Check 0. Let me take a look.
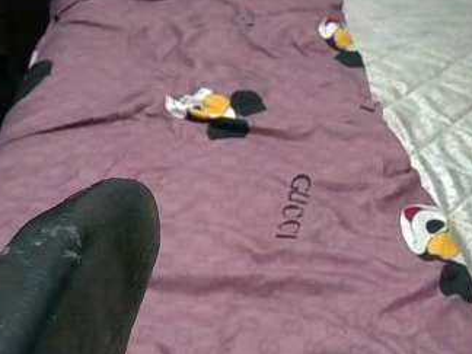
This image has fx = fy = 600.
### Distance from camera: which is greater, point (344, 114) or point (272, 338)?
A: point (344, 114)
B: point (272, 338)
A

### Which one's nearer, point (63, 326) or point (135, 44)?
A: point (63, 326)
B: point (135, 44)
A

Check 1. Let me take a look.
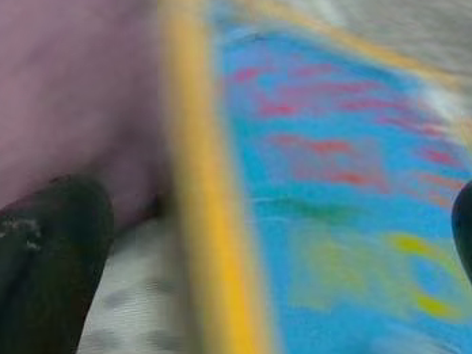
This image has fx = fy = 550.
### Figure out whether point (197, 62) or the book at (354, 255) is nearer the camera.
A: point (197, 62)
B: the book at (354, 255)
B

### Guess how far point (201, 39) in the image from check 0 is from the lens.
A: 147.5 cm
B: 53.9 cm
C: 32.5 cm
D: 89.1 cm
D

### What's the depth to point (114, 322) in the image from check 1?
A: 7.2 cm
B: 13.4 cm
B

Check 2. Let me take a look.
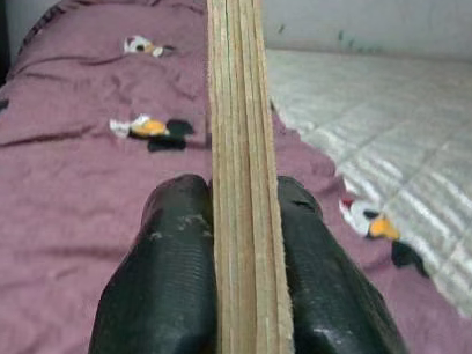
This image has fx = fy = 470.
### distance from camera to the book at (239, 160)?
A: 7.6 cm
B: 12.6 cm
A

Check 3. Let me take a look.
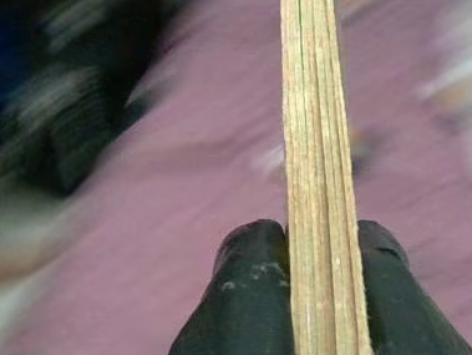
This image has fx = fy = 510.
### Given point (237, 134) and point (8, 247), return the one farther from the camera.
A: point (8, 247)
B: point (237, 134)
A

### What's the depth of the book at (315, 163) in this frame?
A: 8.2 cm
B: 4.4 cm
A

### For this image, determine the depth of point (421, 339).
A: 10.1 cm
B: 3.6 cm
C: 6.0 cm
C

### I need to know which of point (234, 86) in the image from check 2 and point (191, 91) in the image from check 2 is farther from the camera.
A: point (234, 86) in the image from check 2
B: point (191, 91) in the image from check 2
B

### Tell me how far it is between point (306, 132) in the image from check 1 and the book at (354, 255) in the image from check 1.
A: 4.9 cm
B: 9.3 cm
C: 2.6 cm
A

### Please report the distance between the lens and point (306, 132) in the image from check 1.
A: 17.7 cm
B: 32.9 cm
A

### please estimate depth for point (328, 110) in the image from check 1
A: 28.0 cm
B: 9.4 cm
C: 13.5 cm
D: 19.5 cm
D

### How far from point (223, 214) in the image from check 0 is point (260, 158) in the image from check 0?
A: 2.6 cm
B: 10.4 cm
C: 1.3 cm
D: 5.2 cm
B

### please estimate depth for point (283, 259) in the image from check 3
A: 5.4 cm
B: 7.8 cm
B

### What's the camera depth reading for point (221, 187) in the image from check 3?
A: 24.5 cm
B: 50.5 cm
B

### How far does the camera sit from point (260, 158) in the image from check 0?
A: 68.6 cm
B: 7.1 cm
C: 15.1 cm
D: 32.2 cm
A

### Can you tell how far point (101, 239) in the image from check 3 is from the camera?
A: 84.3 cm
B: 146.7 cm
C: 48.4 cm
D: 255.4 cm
C

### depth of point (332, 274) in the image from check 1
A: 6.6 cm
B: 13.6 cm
B

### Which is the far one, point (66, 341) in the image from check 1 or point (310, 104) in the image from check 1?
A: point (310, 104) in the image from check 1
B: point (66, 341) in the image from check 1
A

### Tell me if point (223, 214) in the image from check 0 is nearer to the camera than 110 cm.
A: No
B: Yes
B

